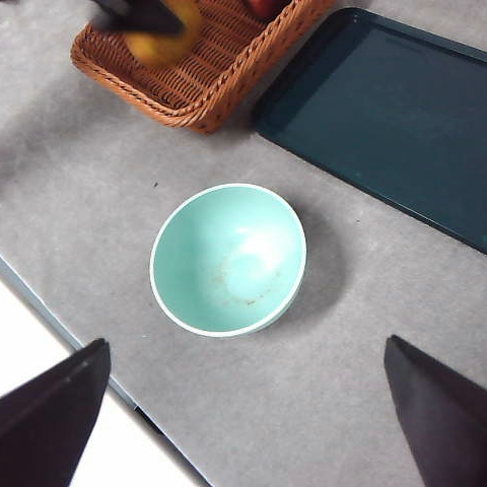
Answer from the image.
Operator: So if I just push forward from here, do I pass within 40 mm of the bowl at (230, 258)?
Robot: no
Operator: How far do I shift left or right to line up with the yellow-brown fruit at (159, 42) (millimeters)?
Robot: 83 mm left
Operator: How far ahead of the fingertips is the bowl at (230, 258), measured along the gripper's pointing direction (millimeters)?
Robot: around 257 mm
Operator: Which direction and how far sideways to align the fingertips with the flat dark tray at (413, 121) (millimeters)?
Robot: 143 mm right
